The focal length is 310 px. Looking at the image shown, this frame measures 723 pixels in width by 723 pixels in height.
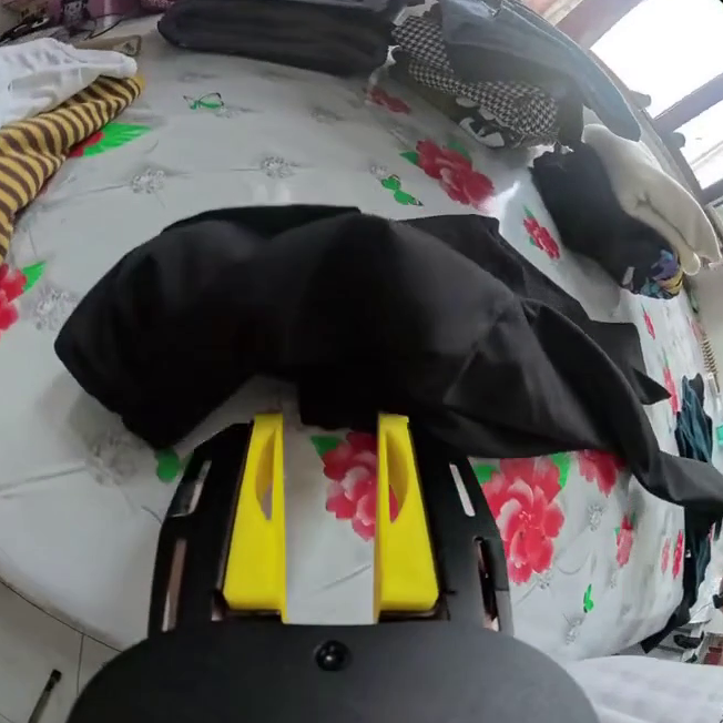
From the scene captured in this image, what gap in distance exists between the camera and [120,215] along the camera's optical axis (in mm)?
201

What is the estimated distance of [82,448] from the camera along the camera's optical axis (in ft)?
0.457

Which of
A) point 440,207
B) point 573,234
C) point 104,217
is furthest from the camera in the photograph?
point 573,234

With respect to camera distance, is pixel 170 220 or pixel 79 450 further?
pixel 170 220

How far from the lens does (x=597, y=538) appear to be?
310 mm

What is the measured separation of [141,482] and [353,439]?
0.145 m

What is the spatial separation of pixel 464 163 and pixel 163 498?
0.562m

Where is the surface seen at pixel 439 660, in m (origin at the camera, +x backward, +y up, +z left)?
(-0.037, -0.052, -0.015)

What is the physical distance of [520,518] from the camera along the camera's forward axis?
26.0cm

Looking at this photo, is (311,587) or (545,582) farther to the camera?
(545,582)

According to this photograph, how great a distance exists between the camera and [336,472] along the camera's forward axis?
0.203 m

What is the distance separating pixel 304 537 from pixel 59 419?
7.20 inches

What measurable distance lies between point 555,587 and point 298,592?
0.299m

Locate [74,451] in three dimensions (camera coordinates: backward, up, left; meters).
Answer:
(-0.136, -0.049, 0.178)

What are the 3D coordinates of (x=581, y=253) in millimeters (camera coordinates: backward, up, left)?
(-494, 217, -412)

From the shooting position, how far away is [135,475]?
0.149 meters

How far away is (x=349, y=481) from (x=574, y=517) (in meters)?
0.306

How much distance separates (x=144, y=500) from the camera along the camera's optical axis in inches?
5.73

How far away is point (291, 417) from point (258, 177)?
230 millimetres

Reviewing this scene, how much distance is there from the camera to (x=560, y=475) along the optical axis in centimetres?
30.4

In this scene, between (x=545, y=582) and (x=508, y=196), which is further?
(x=508, y=196)

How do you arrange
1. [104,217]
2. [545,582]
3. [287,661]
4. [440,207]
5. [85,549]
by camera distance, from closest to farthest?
[287,661] < [85,549] < [104,217] < [545,582] < [440,207]

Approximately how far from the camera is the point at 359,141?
34.7cm
